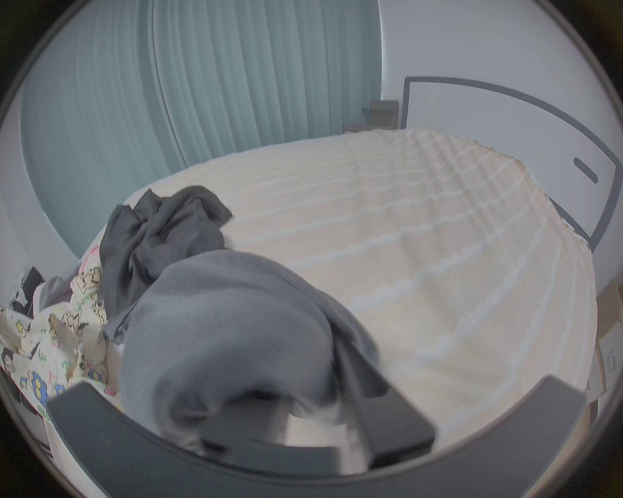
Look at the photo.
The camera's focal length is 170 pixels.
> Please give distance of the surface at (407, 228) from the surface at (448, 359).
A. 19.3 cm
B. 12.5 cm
A
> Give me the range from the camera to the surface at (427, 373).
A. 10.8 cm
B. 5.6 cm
A
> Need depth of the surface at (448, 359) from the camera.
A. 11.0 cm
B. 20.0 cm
A
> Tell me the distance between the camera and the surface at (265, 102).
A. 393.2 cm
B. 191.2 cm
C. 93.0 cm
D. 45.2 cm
C
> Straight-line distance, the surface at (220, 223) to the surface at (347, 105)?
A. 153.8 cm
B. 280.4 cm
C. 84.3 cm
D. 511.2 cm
A
